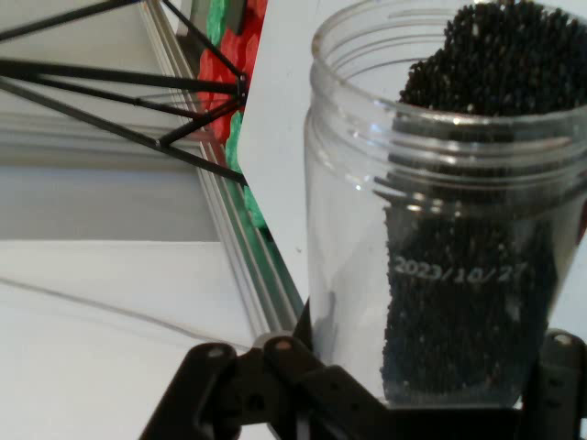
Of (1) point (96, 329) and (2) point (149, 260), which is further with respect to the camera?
(2) point (149, 260)

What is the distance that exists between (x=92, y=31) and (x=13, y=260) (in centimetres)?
102.4

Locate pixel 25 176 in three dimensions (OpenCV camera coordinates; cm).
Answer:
(-50.4, -8.1, 105.0)

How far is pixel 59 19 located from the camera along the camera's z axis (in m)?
0.850

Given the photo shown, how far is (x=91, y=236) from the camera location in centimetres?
96.0

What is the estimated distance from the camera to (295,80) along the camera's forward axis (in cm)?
69.0

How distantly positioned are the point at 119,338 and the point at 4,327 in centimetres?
15.2

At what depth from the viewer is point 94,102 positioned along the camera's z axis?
1.207 m

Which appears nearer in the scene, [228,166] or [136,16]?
[228,166]

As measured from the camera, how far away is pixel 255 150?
2.698 ft

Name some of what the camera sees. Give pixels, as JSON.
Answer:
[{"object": "jar", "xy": [449, 229]}]

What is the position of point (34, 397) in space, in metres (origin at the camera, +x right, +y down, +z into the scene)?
(-0.323, 0.222, 0.697)

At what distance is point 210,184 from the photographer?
1089mm

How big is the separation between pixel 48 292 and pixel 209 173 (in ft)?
1.319

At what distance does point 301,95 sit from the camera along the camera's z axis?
0.672 m

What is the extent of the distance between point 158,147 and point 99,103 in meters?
0.425

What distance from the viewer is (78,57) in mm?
1515

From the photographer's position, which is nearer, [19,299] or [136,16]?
[19,299]
